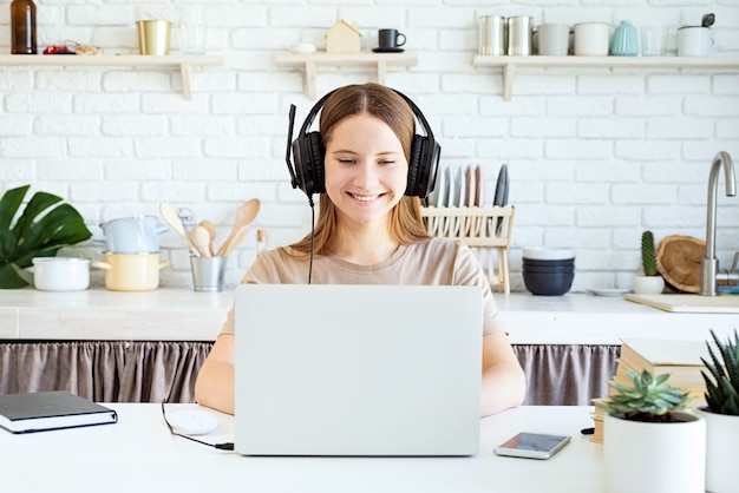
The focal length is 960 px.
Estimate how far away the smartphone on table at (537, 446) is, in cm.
126.6
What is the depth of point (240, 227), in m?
3.305
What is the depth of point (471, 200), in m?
3.162
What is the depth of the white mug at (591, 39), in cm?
323.2
